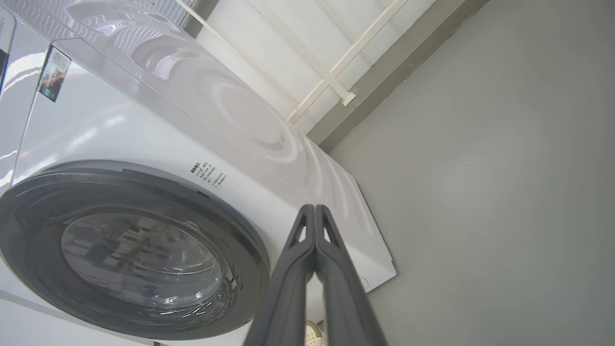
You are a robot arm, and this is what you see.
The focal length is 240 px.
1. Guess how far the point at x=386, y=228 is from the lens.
~62.1 cm
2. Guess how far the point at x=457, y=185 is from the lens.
~54.2 cm
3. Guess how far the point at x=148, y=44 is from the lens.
~38.7 cm
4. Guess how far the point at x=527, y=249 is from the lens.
~37.4 cm
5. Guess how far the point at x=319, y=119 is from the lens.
~116.2 cm
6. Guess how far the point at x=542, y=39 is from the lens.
~57.6 cm
